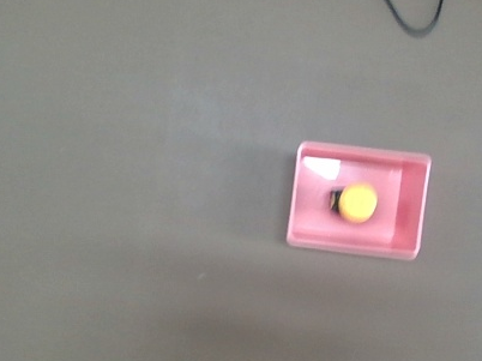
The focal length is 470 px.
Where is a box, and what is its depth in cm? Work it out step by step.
Pixel: (351, 244)
Endpoints: (292, 192), (424, 208)
Size in the image = sqrt((424 - 292)^2 + (208 - 192)^2) = 133 px
True size: about 15.5 cm
Depth = focal length * true size / size in the image = 470 * 15.5 / 133 = 54.8 cm
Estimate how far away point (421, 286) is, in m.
0.579
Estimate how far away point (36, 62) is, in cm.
56.0
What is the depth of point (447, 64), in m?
0.562
